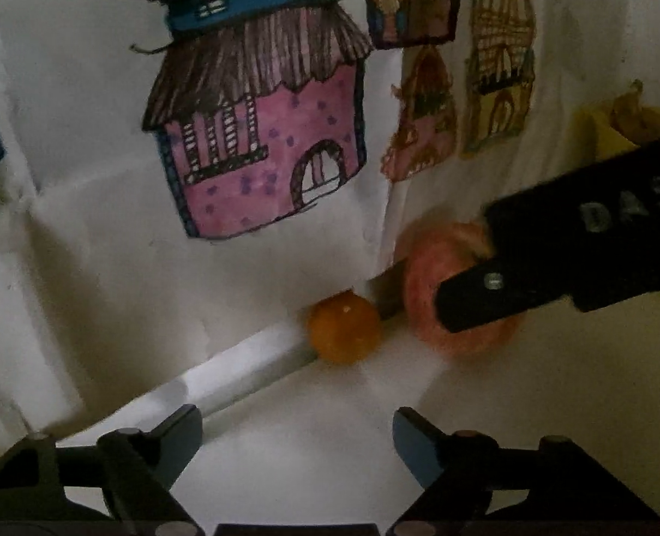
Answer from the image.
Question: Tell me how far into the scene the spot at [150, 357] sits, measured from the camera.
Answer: 5.0 in

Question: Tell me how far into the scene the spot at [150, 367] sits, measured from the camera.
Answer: 5.0 in

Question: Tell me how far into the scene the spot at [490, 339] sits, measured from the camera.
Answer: 7.4 in

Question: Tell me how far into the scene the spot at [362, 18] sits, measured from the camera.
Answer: 5.0 in

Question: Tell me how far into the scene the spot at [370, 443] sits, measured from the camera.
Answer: 6.2 in

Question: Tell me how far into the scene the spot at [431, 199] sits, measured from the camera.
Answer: 7.8 in

